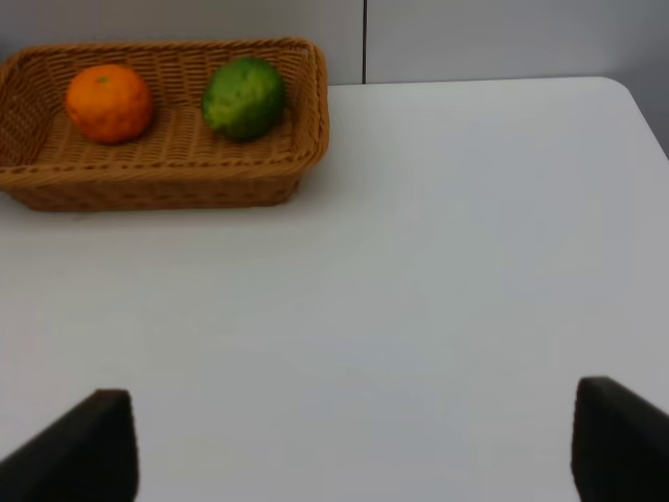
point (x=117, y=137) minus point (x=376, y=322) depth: 11.6 cm
